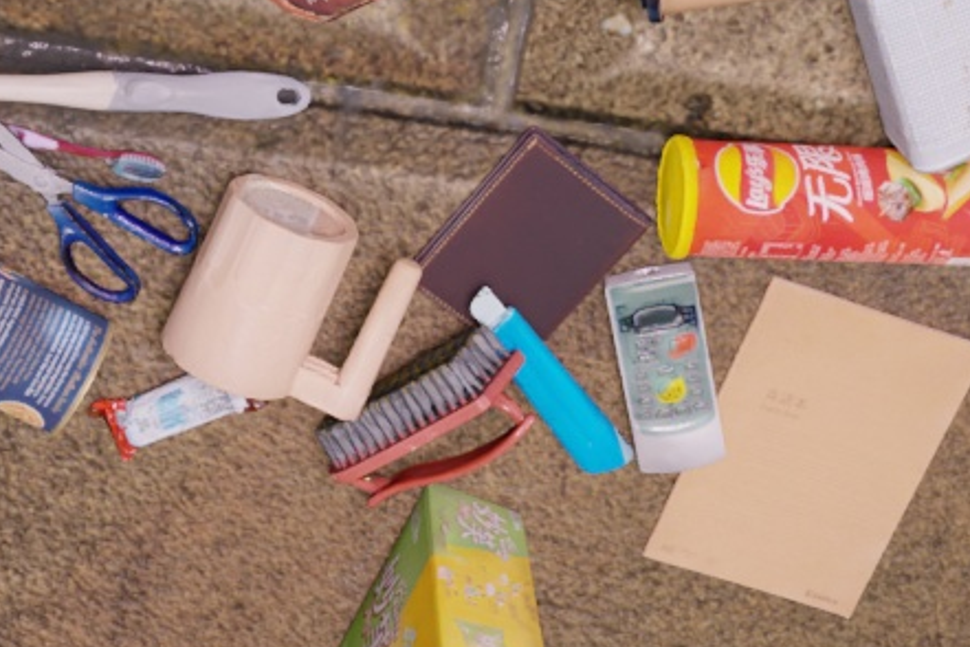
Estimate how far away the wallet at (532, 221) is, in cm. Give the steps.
Edge pixels: (588, 166), (459, 314)
Physical size across the view: about 11.6 cm
Apparent size = sqrt((588 - 459)^2 + (314 - 166)^2) = 196 px
Focal length: about 2020 px
Depth = focal length * physical size / apparent size = 2020 * 11.6 / 196 = 119.6 cm
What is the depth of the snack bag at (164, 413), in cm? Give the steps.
Edge pixels: (120, 455), (255, 401)
Physical size across the view: about 8.7 cm
Apparent size = sqrt((255 - 120)^2 + (455 - 401)^2) = 145 px
Depth = focal length * physical size / apparent size = 2020 * 8.7 / 145 = 121.2 cm
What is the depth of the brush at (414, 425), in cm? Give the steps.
Edge pixels: (334, 481), (521, 358)
Physical size across the view: about 13.3 cm
Apparent size = sqrt((521 - 334)^2 + (481 - 358)^2) = 224 px
Depth = focal length * physical size / apparent size = 2020 * 13.3 / 224 = 119.9 cm
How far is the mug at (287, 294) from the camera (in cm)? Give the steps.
Edge pixels: (326, 197), (238, 397)
Physical size across the view: about 12.5 cm
Apparent size = sqrt((326 - 238)^2 + (397 - 197)^2) = 219 px
Depth = focal length * physical size / apparent size = 2020 * 12.5 / 219 = 115.3 cm
